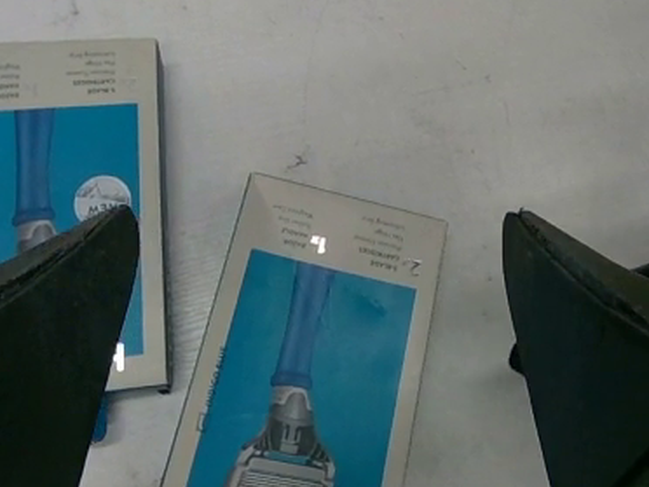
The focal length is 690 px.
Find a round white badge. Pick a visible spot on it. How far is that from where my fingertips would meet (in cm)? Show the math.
Where the fingertips would meet: at (322, 221), depth ~ 14.9 cm
Round white badge: at (102, 194), depth ~ 35.4 cm
Forward = object depth - fingertip depth = 35.4 - 14.9 = 20.5 cm
Right of the fingertips ~ -12.1 cm
Down from the fingertips ~ 1.0 cm
Total distance = sqrt(forward**2 + right**2 + down**2) = sqrt(20.5**2 + (-12.1)**2 + 1.0**2) = 23.8 cm
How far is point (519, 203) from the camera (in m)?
0.423
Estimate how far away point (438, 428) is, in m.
0.371
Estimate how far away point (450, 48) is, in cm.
45.4
